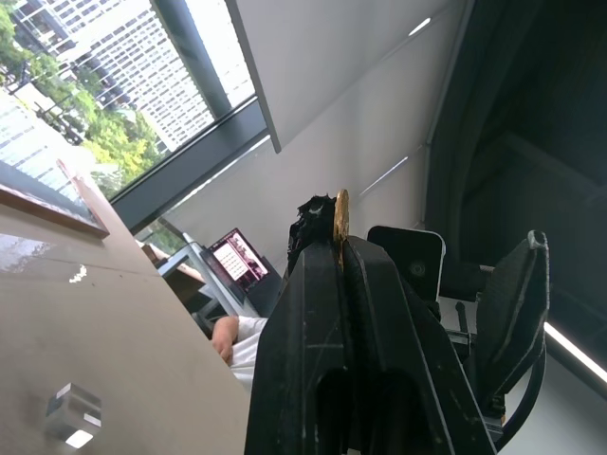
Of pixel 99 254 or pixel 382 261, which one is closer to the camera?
pixel 382 261

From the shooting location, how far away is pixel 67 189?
1.733 feet

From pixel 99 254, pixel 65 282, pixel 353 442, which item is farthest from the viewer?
pixel 99 254

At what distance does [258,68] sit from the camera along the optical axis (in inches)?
47.18

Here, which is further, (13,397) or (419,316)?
(13,397)

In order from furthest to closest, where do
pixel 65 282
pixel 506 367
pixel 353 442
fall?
pixel 65 282
pixel 506 367
pixel 353 442

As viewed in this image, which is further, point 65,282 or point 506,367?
point 65,282

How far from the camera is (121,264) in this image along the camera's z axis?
0.56m

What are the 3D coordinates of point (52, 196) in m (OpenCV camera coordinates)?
(-0.312, -0.041, 0.461)

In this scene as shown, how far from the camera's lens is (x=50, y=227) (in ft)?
1.43

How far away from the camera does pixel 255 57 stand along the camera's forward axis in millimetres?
1154

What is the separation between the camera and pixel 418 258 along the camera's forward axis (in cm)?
18.3

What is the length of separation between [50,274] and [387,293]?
396 millimetres

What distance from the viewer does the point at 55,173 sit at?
1.713 feet

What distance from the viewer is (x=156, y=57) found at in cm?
160.9

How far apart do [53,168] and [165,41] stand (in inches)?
46.78

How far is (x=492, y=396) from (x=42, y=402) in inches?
10.66

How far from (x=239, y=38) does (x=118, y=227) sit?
0.70 metres

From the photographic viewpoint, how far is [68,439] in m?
0.24

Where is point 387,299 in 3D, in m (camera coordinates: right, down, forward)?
(0.015, 0.013, 0.068)

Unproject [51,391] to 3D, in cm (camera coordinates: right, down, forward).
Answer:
(-17.5, 11.3, 25.6)

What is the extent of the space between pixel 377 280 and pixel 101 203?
0.76 m

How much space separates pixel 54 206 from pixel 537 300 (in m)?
0.50
